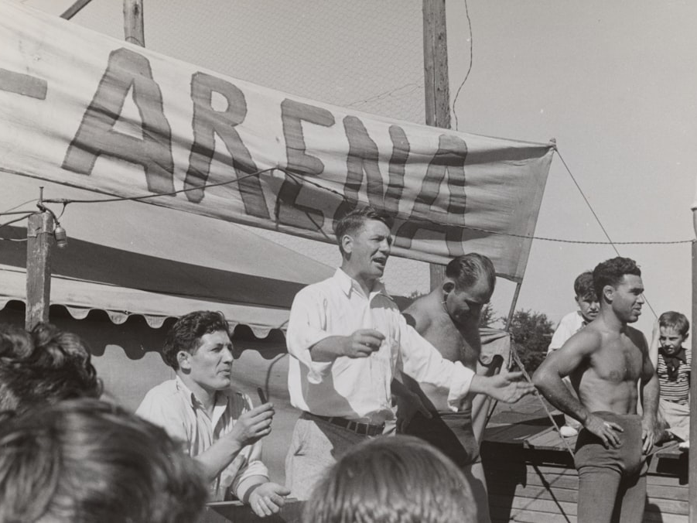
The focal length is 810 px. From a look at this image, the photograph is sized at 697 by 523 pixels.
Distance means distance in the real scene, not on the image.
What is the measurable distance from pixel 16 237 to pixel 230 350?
2.42m

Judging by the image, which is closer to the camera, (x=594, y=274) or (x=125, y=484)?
(x=125, y=484)

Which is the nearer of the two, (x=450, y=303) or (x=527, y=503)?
(x=450, y=303)

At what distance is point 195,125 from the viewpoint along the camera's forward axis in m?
5.36

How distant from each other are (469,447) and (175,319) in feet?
6.63

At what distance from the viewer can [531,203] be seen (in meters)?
7.61

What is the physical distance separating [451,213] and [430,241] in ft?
1.16

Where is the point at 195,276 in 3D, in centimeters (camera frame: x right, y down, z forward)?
(-116, 11, 616)

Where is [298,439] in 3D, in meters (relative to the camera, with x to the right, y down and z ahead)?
(-0.24, 0.85, 3.89)

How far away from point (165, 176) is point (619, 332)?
299 cm

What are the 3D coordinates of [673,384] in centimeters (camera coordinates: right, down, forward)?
(247, 93, 609)

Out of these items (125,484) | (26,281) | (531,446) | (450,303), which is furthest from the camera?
(531,446)

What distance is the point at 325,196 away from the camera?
6.02m

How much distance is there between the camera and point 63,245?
415 cm

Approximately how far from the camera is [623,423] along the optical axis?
4.69 metres

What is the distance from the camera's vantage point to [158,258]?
6.20 meters

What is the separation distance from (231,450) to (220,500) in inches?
27.3

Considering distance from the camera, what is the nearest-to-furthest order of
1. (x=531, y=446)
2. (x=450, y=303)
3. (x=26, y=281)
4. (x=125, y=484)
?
(x=125, y=484) < (x=26, y=281) < (x=450, y=303) < (x=531, y=446)

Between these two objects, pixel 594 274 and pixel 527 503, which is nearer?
pixel 594 274

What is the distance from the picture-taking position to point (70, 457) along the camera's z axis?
2.99 feet

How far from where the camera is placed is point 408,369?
4.28 metres

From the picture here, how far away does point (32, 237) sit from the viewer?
4028 millimetres

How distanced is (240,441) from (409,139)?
429 cm
